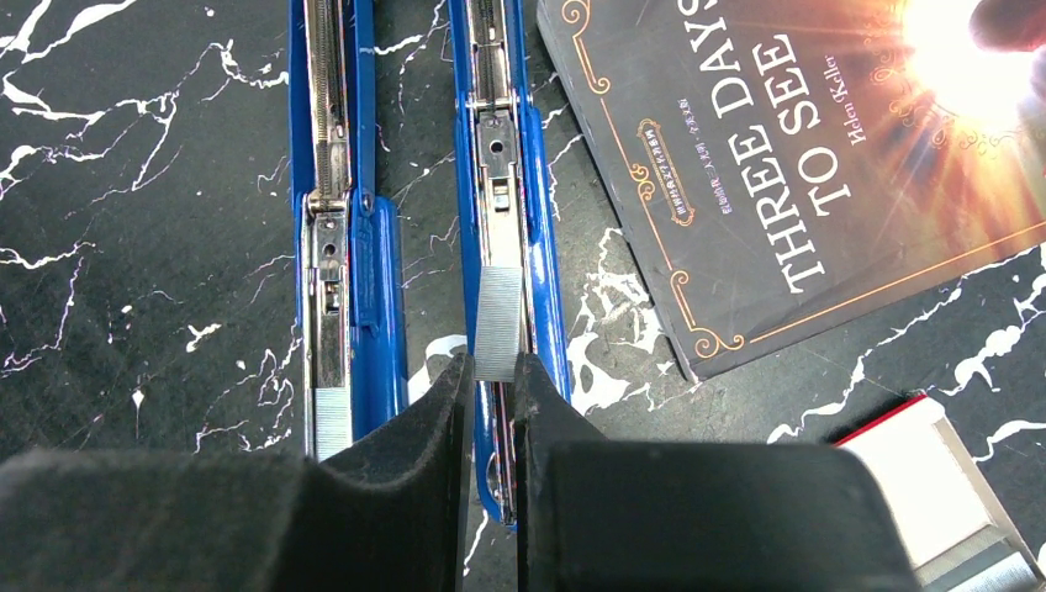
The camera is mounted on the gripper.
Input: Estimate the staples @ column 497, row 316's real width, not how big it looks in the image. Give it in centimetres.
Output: I'd put it at 1.2 cm.
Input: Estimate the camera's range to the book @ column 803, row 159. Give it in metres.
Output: Roughly 0.184 m from the viewpoint.
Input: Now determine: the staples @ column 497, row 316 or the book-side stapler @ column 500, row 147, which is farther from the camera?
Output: Probably the book-side stapler.
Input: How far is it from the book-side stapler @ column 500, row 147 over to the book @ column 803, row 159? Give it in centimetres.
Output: Around 10.5 cm, point to point.
